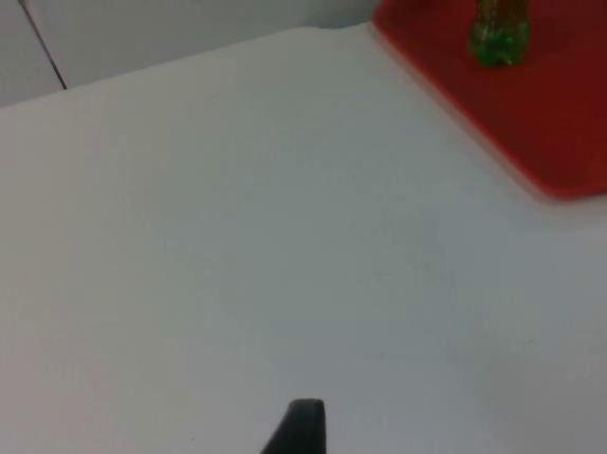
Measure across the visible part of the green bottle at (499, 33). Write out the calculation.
Real size ≈ 5.6 cm
Edges: (470, 33), (528, 33)
Size in the image = 528 − 470 = 58 px
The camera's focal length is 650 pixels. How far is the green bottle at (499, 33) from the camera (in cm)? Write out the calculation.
Depth = focal length × real size ÷ size in the image = 650 × 5.6 ÷ 58 = 62.8 cm
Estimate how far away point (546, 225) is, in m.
0.52
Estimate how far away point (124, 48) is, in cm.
69.4
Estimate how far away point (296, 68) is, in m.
0.69
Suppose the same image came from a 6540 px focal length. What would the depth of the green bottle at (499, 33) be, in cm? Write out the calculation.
Depth = focal length × real size ÷ size in the image = 6540 × 5.6 ÷ 58 = 631.4 cm
